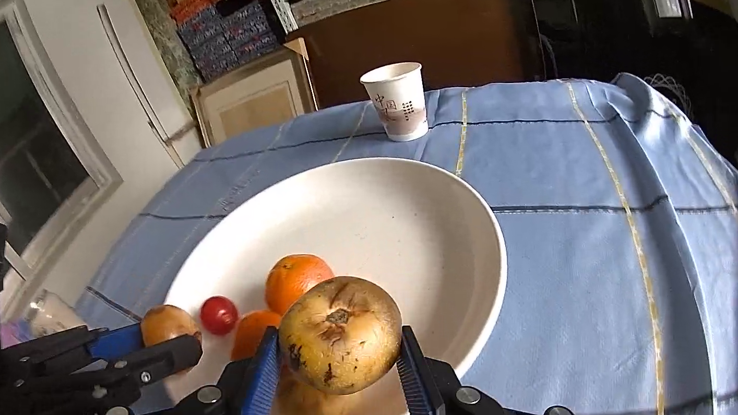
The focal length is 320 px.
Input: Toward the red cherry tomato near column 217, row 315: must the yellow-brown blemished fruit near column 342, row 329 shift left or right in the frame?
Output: left
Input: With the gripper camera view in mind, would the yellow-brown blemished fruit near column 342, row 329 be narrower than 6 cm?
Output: yes
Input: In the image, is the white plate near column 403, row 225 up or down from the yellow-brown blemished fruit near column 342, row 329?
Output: up
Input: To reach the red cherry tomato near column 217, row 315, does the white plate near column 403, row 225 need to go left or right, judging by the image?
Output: left
